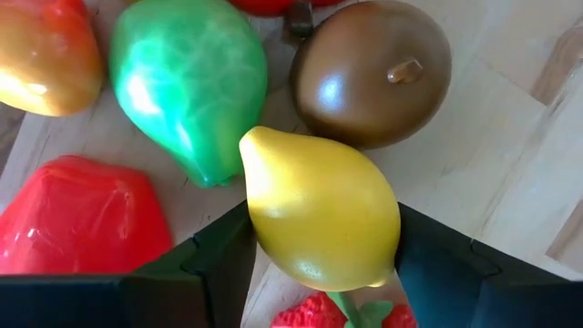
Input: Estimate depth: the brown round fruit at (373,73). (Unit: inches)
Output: 3.2 inches
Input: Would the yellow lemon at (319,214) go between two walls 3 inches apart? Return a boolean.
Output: true
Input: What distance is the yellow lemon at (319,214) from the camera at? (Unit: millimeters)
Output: 76 millimeters
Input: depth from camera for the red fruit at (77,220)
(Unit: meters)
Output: 0.086 meters
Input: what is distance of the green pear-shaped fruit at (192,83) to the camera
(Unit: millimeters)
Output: 81 millimeters
